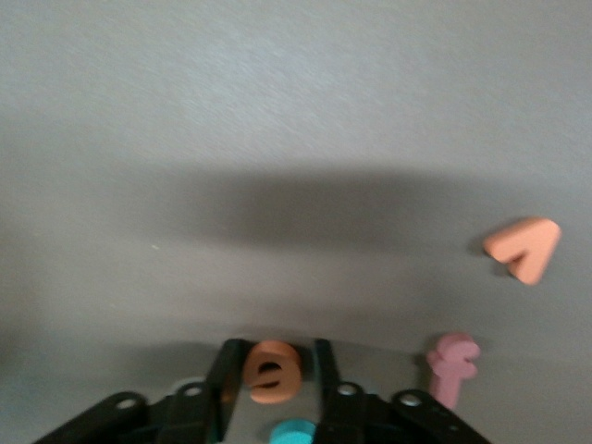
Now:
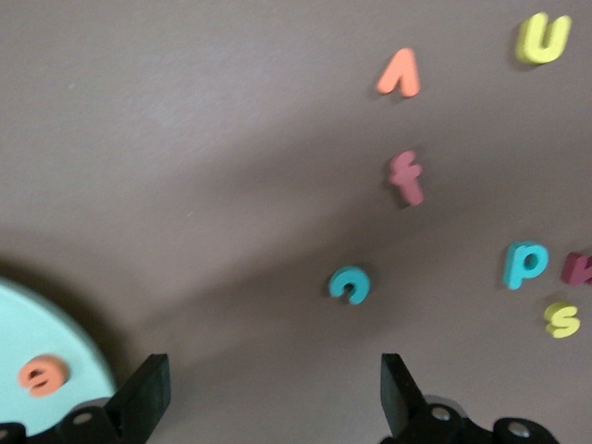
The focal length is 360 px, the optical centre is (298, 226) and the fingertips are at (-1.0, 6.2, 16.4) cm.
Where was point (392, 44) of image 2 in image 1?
[540, 204]
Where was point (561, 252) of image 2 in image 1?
out of view
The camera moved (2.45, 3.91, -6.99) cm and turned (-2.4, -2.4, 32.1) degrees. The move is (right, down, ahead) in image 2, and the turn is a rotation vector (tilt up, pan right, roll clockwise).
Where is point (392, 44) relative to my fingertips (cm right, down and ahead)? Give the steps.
In image 1: (540, 204)
Lens distortion: small
Corrected for the turn = (540, 204) rotated by (2.4, 2.4, -32.1) degrees = (509, 54)
Parallax in x = 509 - 392 = 117 px
Pixels from centre = 509 - 298 = 211 px
Depth = (focal length * move right - pixels from centre * move ahead) / parallax = (360 * 2.45 - 211 * (-6.99)) / 117 = (882 - (-1474.89)) / 117 = 2356.89 / 117 = 20.1 cm
Right of the camera = (x - centre x) * depth / focal length = (392 - 298) * 20.1 / 360 = 5.2 cm
Down from the camera = (y - centre y) * depth / focal length = (44 - 226) * 20.1 / 360 = -10.2 cm
From the fingertips = (right, down, depth) - fingertips = (5.2, -10.2, 20.1) - (-1.0, 6.2, 16.4) = (6.2, -16.4, 3.7) cm
Between the fingers? no
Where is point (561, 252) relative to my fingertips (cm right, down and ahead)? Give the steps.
In image 1: out of view, so can't triangulate
Estimated depth ≈ 24.4 cm
Right of the camera ≈ 18.0 cm
Down from the camera ≈ 1.8 cm
From the fingertips = (right, down, depth) - fingertips = (18.0, 1.8, 24.4) - (-1.0, 6.2, 16.4) = (19.0, -4.4, 8.0) cm
Between the fingers? no
